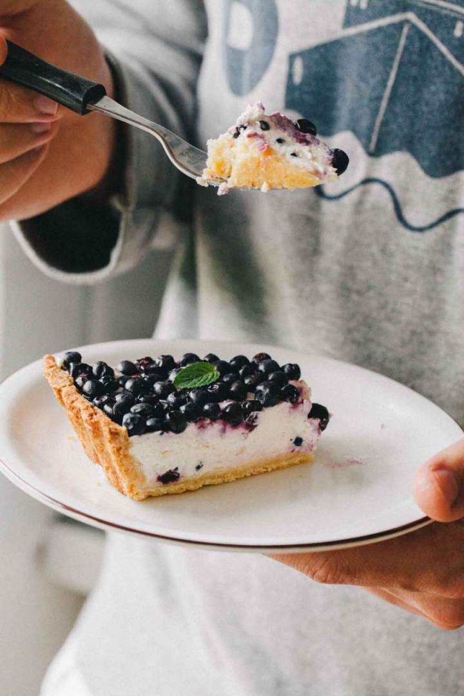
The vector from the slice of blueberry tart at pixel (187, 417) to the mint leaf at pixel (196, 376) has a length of 2 cm.
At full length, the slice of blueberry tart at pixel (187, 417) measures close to 11 cm.
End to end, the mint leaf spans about 2 cm.
